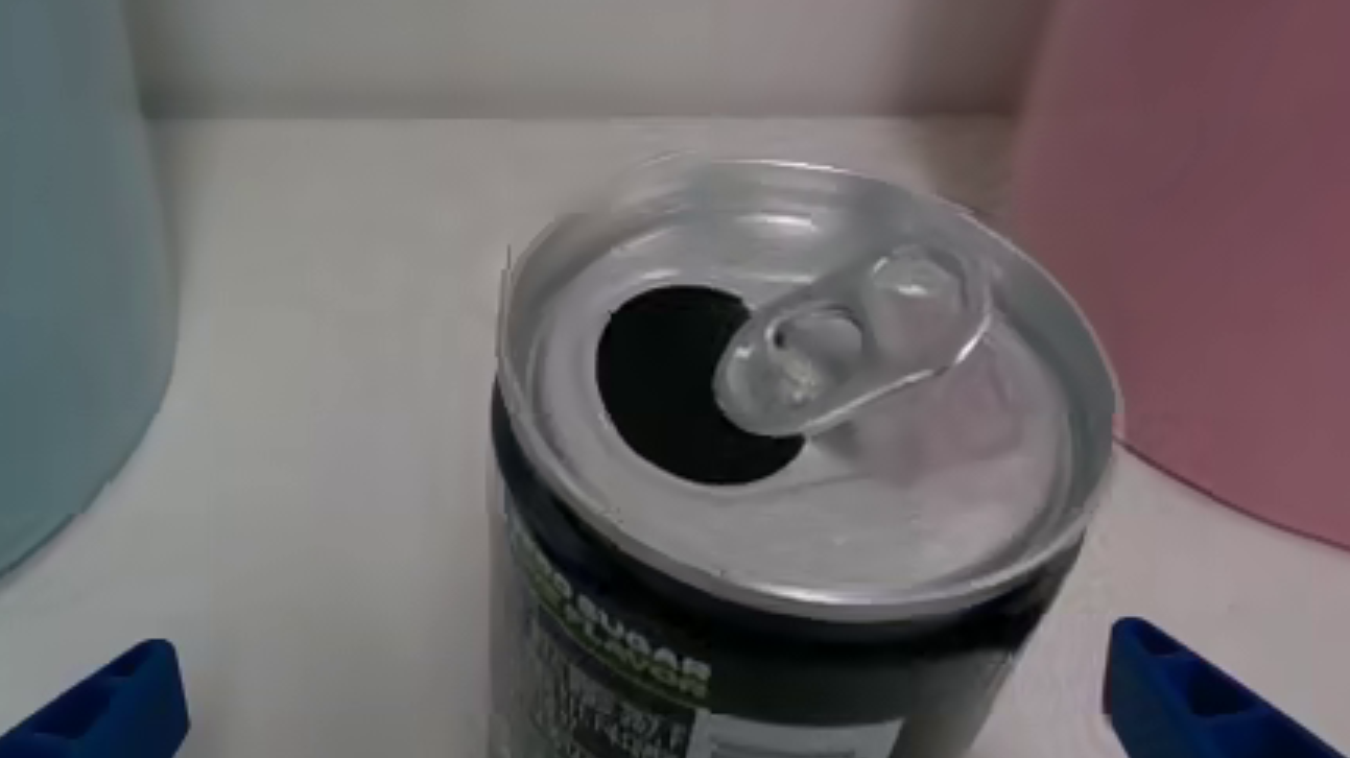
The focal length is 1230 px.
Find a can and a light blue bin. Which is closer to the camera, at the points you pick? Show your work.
Can: pixel (762, 518), depth: about 9.1 cm
Light blue bin: pixel (42, 308), depth: about 17.9 cm
Compare the depths: 9.1 < 17.9
Answer: can
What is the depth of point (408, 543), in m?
0.21
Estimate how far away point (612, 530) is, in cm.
9.0
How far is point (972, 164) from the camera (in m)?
0.31
